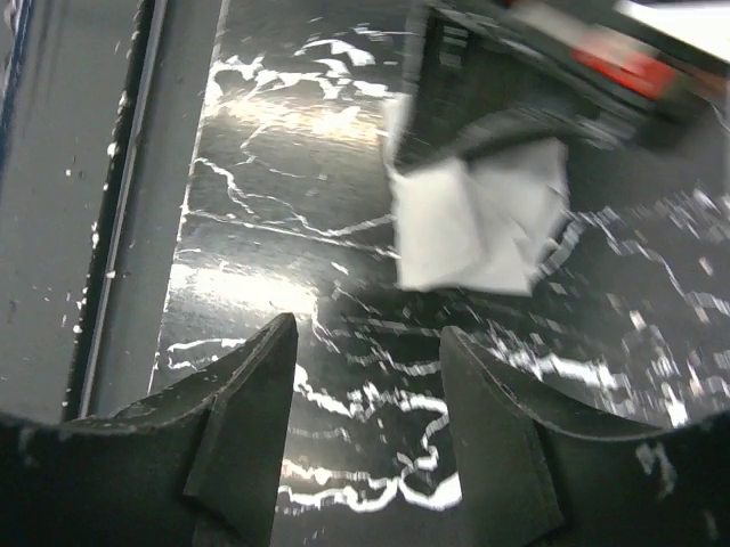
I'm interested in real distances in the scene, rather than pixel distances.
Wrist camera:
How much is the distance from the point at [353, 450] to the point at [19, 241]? 21.3 centimeters
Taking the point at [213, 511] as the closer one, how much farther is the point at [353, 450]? 16.7 centimeters
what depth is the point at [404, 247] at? 22.9 centimeters
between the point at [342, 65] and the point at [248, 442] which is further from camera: the point at [342, 65]
